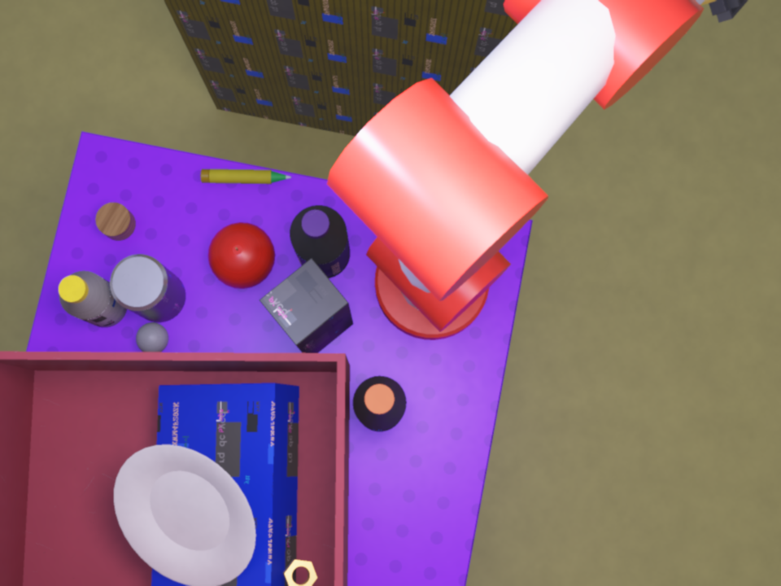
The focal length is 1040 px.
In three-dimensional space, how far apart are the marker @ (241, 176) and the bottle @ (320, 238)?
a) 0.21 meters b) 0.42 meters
a) 0.21 meters
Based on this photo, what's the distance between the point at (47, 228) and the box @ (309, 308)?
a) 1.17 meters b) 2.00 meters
a) 1.17 meters
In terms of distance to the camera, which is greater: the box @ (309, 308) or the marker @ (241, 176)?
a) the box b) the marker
b) the marker
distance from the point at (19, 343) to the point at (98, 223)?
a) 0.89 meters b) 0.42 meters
a) 0.89 meters
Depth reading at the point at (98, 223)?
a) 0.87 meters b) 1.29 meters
b) 1.29 meters
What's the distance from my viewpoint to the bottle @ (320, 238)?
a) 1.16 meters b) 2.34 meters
a) 1.16 meters
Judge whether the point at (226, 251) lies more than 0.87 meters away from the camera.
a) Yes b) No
a) Yes
